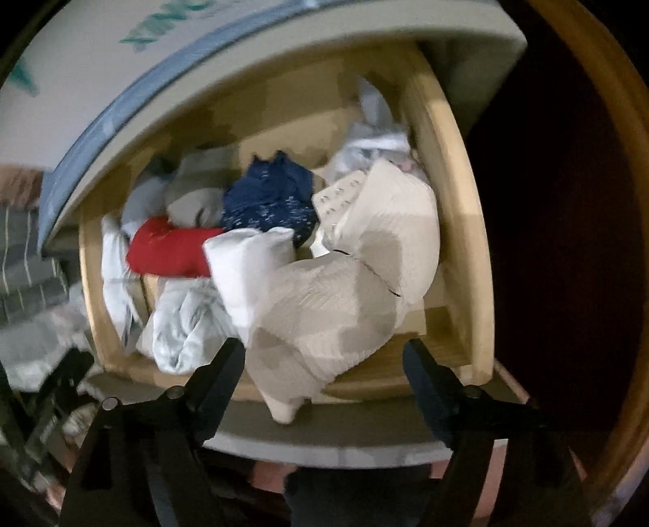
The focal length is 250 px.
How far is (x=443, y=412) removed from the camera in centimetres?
6.7

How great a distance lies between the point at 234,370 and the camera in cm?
9.5

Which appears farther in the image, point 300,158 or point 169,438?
point 300,158

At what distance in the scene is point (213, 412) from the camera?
2.91 inches

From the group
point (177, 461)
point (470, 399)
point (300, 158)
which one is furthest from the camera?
point (300, 158)

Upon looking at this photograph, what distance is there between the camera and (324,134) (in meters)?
0.219

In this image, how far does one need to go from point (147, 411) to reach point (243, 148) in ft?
0.860

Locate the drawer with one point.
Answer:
(471, 227)

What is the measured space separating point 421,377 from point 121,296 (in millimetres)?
354

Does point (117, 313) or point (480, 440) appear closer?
point (480, 440)

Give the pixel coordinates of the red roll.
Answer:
[166, 247]

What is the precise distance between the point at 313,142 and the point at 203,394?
0.769 ft

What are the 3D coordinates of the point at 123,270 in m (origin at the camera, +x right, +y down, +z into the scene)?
(-0.260, -0.011, 0.247)

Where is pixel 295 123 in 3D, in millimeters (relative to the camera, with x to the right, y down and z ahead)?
(-29, -162, 222)

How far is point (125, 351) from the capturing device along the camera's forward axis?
25.9 centimetres

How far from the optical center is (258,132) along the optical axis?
0.231 meters

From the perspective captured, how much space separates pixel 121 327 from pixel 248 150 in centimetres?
28.9

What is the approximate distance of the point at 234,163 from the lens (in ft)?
0.796

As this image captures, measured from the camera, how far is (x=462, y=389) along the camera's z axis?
0.072 m
